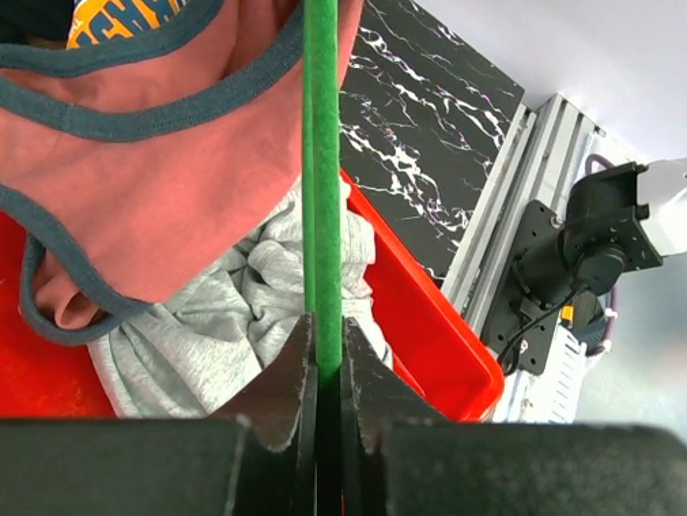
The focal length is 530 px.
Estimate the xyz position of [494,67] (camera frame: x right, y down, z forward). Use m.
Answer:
(0.197, -0.248, 0.689)

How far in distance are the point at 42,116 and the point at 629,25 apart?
0.642 m

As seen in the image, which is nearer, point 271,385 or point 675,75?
point 271,385

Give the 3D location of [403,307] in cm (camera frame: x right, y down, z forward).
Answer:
(4.6, 3.8, 41.2)

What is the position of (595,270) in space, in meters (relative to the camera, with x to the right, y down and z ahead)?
(0.210, 0.010, 0.442)

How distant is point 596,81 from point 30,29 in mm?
644

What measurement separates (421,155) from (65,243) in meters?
0.380

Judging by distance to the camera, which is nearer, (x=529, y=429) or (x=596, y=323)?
(x=529, y=429)

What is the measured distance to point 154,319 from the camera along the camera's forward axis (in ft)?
0.994

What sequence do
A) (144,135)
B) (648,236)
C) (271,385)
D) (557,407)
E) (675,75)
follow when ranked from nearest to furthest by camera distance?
(271,385) → (144,135) → (648,236) → (557,407) → (675,75)

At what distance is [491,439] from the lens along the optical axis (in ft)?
0.111

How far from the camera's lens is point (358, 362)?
103 mm

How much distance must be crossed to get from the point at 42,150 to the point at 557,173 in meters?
0.564

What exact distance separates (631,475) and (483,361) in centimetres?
36.8

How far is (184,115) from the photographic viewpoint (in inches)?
10.61

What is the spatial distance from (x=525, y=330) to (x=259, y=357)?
0.898ft

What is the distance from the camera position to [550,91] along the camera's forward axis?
2.379 feet

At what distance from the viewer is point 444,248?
0.523 m

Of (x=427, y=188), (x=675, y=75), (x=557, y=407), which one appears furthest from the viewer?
(x=675, y=75)

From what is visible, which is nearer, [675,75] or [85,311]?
[85,311]

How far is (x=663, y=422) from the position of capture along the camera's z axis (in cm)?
54.8

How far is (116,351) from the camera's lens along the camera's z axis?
30.5 cm

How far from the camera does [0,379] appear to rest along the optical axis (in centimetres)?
32.1
